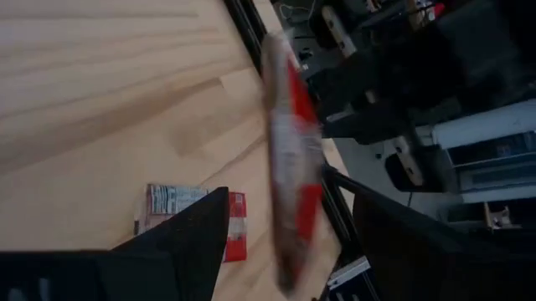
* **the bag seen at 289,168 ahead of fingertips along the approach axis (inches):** 0.5
